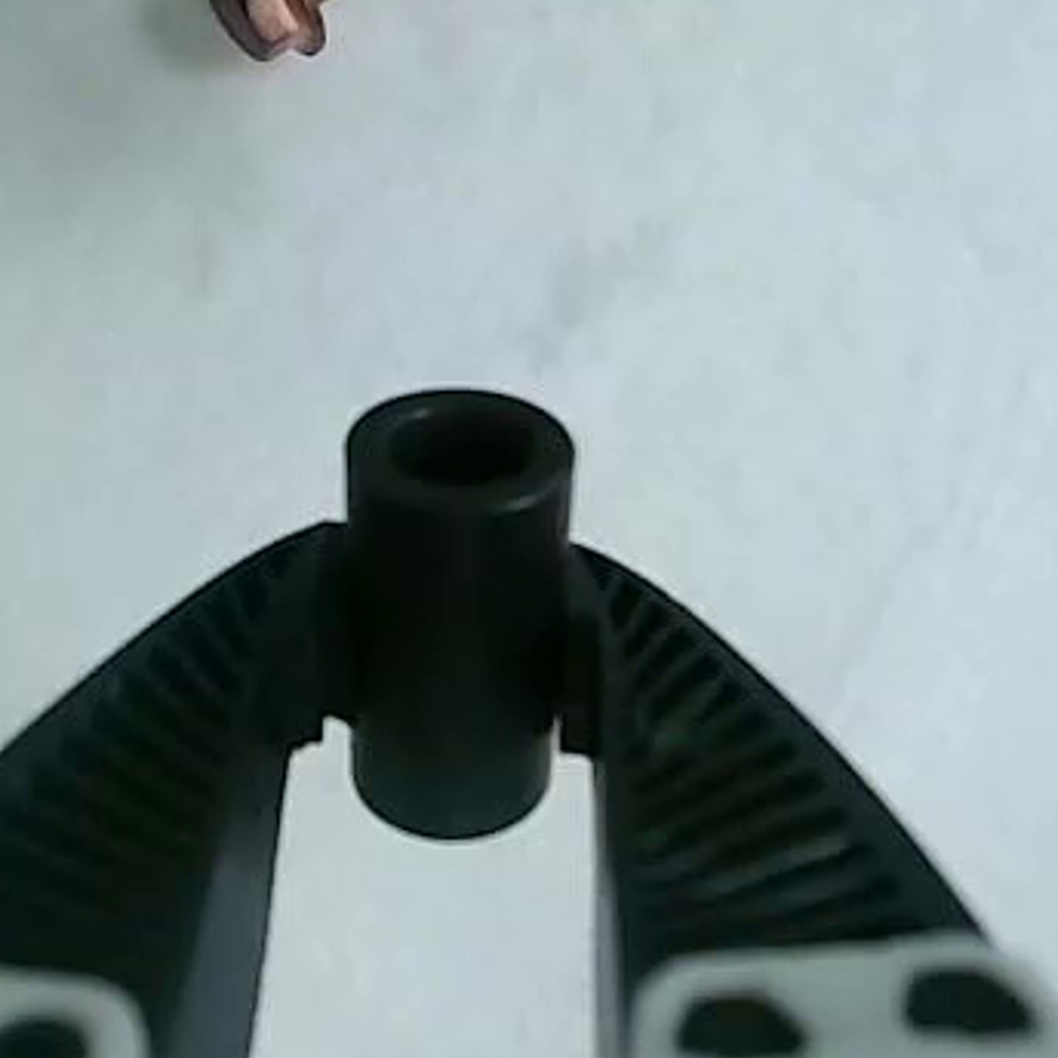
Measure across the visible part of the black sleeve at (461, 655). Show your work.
True size ≈ 4.4 cm
Edges: (461, 392), (461, 841)
Size in pixels = 841 − 392 = 449 px
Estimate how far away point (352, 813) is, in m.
0.214
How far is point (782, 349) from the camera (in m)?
0.231
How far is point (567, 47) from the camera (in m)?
0.221
